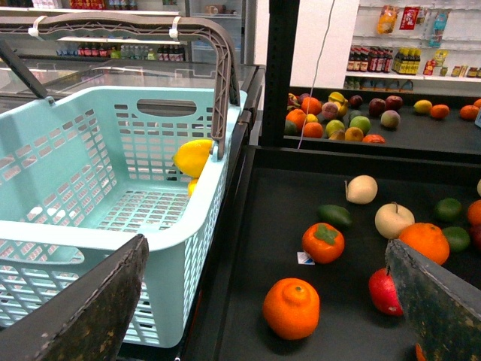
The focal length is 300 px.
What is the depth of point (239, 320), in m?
0.501
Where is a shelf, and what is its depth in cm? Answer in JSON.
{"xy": [255, 218], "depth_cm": 73.9}
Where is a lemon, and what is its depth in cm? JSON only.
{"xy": [194, 157], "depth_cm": 47.8}
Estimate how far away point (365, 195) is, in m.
0.784
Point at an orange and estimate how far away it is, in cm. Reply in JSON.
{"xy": [291, 307], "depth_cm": 44.4}
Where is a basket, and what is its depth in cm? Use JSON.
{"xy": [113, 235], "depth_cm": 18.3}
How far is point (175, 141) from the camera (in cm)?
52.6
